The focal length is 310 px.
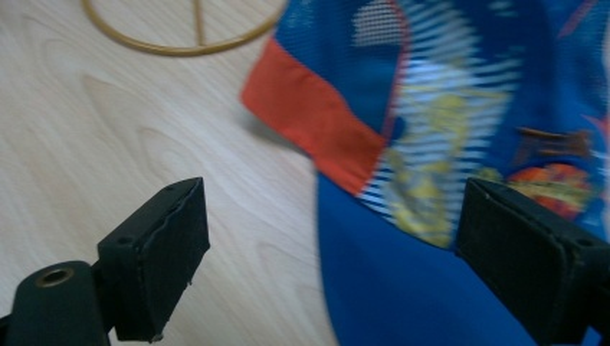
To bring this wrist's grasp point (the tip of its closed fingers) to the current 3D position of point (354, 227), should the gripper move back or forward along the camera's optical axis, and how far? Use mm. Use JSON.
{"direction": "forward", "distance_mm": 34}

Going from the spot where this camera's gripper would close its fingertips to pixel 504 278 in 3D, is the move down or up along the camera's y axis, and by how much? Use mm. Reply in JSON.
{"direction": "down", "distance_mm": 19}

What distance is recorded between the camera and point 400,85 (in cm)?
12.7

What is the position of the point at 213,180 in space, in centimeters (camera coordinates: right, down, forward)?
(-4.9, 0.4, 17.0)

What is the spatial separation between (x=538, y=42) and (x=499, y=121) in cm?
2.6

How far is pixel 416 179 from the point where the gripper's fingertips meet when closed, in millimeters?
42

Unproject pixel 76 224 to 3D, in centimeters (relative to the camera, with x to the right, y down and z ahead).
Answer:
(-11.4, 2.6, 15.5)

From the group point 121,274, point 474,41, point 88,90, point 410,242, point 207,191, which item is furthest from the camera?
point 88,90

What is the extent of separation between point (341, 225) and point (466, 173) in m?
0.060

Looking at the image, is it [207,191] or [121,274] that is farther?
[207,191]

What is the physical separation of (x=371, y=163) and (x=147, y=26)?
184mm

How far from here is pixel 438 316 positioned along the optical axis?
0.127m

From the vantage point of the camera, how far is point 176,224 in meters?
0.077

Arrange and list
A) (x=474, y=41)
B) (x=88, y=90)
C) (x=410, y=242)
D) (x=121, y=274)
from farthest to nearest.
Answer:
(x=88, y=90) > (x=410, y=242) > (x=474, y=41) > (x=121, y=274)

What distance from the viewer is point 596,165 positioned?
10.6 centimetres

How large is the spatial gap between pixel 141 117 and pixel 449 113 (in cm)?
16.5

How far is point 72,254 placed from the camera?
0.488 ft

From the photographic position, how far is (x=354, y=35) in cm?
14.3

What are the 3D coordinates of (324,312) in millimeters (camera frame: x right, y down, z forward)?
(9, 65, 145)

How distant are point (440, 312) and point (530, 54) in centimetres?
10.0

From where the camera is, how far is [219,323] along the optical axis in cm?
14.1

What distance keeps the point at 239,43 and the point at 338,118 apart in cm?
10.4

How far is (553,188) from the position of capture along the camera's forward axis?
0.105 metres

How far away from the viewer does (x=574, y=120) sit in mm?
99

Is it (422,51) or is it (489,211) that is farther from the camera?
(422,51)

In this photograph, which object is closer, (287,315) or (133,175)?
(287,315)

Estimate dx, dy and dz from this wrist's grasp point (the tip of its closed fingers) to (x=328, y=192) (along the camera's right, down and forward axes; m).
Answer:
(0.003, 0.003, 0.046)
